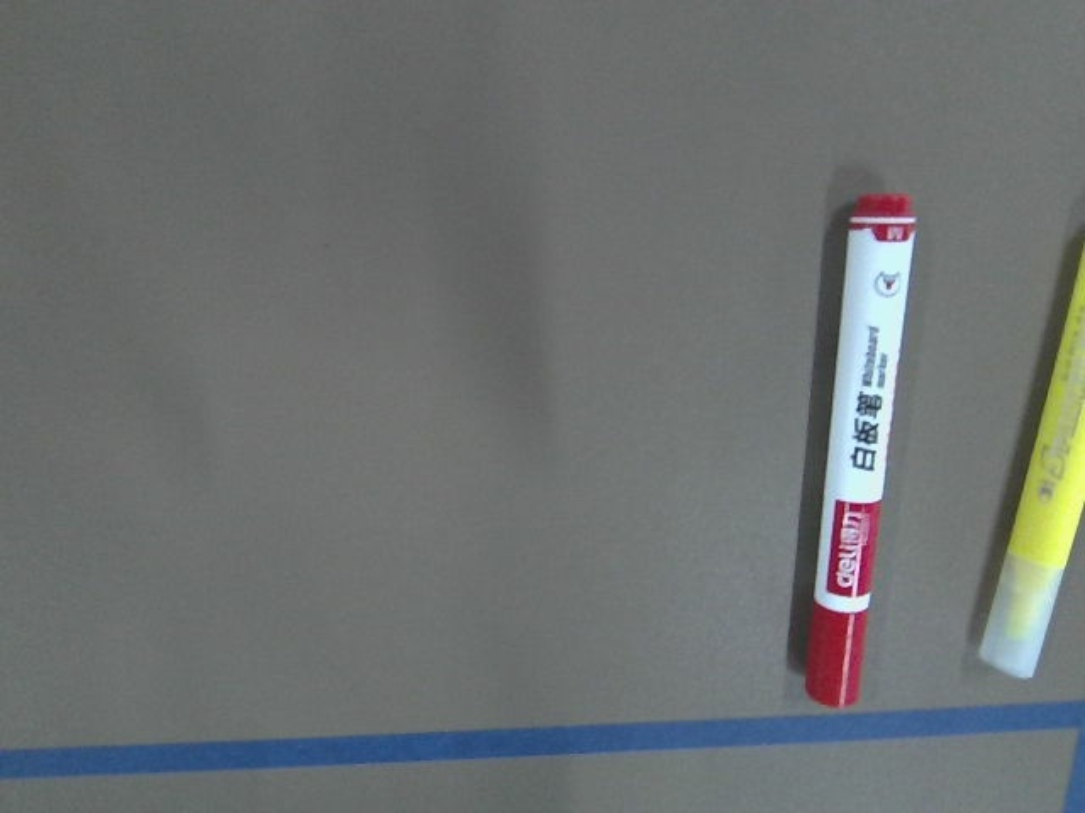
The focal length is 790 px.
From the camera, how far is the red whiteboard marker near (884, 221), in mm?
approximately 194 mm

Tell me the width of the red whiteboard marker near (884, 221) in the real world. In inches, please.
approximately 0.6 in

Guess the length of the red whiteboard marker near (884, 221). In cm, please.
approximately 14.4 cm

